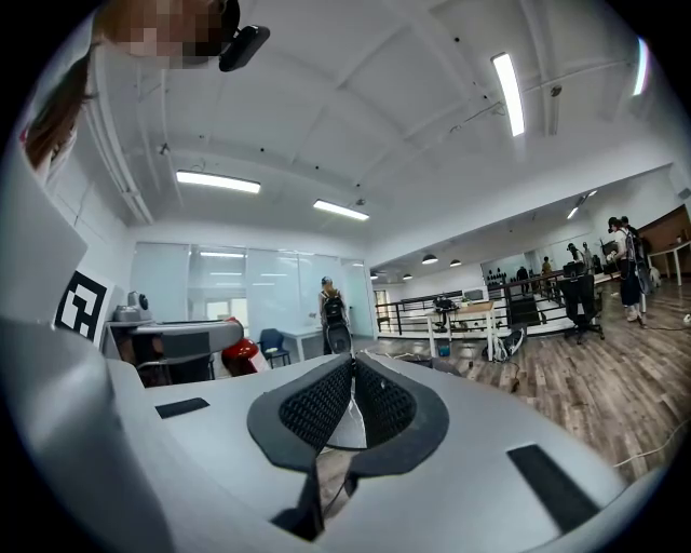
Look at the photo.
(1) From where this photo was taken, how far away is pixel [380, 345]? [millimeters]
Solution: 3793 mm.
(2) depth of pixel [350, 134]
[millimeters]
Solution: 2226 mm.
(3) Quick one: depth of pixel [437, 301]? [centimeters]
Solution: 248.2 cm.
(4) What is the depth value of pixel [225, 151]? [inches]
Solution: 72.4 in.
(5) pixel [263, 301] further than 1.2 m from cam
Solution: Yes.
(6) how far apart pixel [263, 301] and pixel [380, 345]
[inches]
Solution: 111.1 in.
